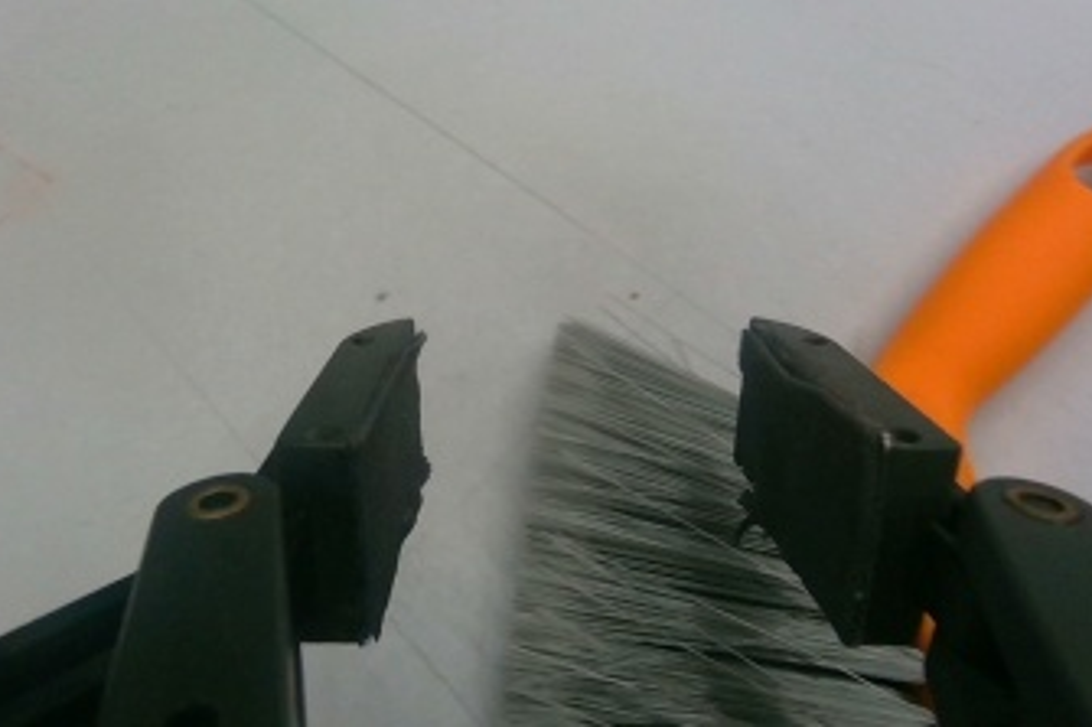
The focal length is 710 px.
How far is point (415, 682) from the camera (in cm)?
12.6
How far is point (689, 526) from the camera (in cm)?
13.6
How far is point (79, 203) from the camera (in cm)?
19.3
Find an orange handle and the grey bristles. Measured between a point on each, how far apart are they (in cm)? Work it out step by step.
Orange handle: at (1034, 272), depth ≈ 14.7 cm
Grey bristles: at (643, 546), depth ≈ 13.5 cm
Offset in the image plane ≈ 10.0 cm
Depth offset = 14.7 - 13.5 = 1.2 cm
Straight-line distance = sqrt(offset in the image plane^2 + depth offset^2) = sqrt(10.0^2 + 1.2^2) = 10.1 cm
